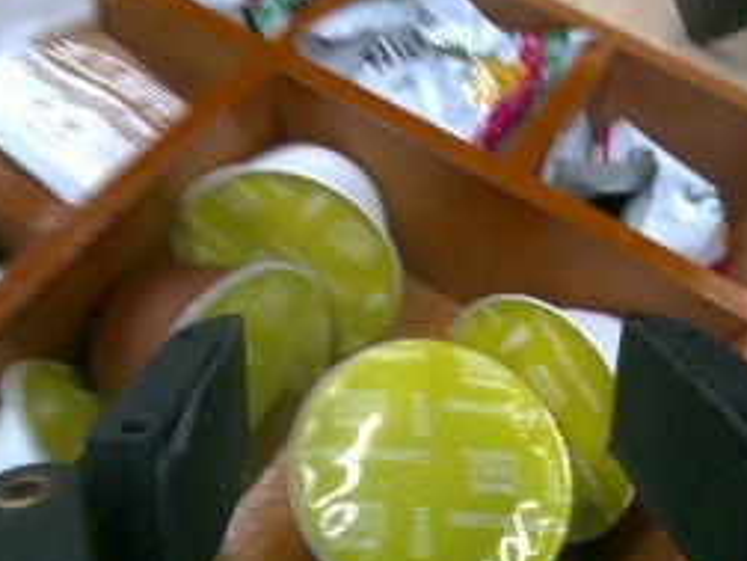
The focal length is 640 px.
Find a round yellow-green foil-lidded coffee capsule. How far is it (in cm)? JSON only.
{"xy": [428, 473], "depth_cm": 11.3}
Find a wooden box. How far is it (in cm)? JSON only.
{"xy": [493, 235], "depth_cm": 15.1}
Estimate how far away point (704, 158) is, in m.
0.17
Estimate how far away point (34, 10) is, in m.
0.15
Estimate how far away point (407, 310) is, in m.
0.18
